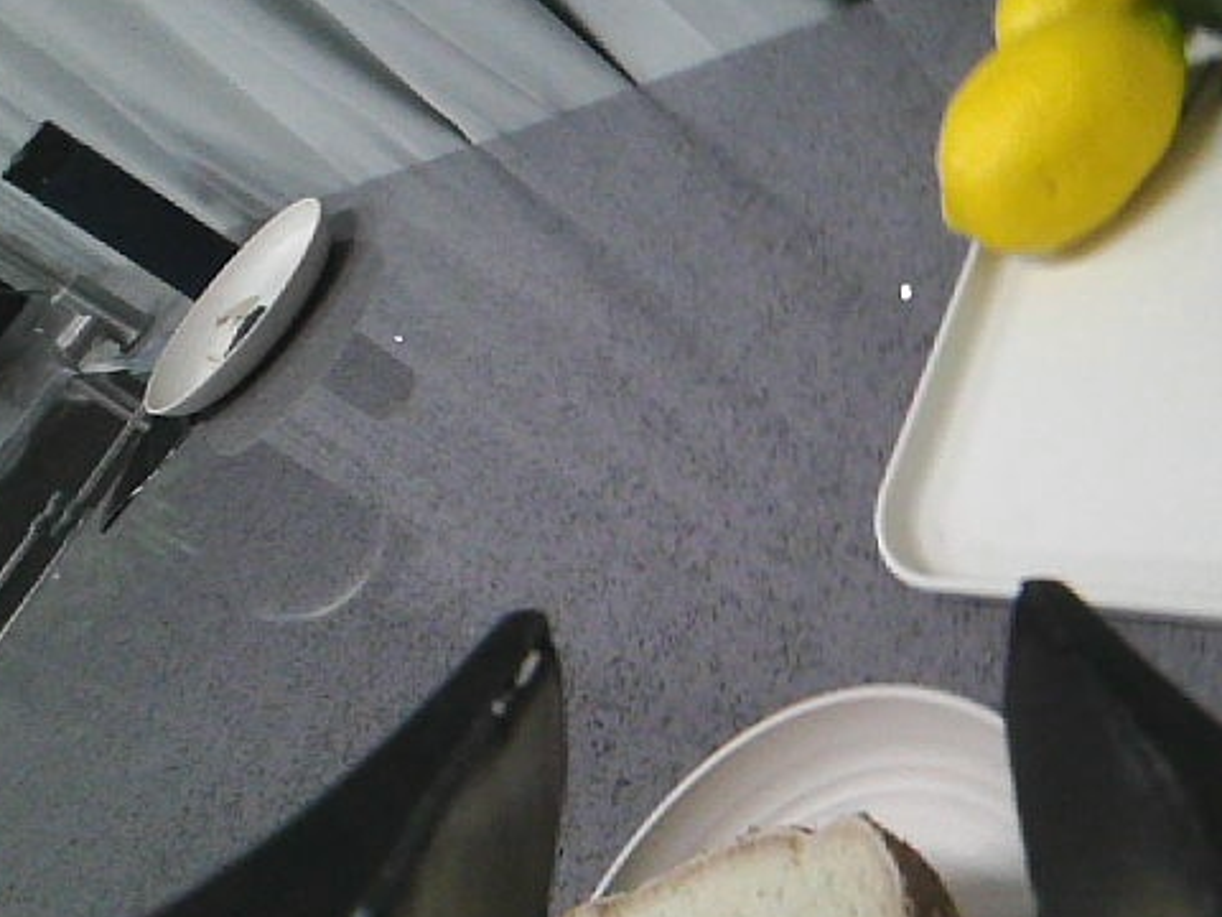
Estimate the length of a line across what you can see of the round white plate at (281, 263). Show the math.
Physical span ≈ 20.7 cm
Edge pixels: (159, 414), (322, 215)
Span in the image = sqrt((322 - 159)^2 + (414 - 215)^2) = 257 px
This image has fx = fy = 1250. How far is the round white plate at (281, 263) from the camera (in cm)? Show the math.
Distance from the camera = focal length * physical span / span in the image = 1250 * 20.7 / 257 = 100.7 cm
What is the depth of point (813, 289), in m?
0.518
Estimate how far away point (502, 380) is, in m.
0.663
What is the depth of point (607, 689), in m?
0.449
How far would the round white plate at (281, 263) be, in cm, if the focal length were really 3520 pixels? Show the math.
Distance from the camera = focal length * physical span / span in the image = 3520 * 20.7 / 257 = 283.5 cm
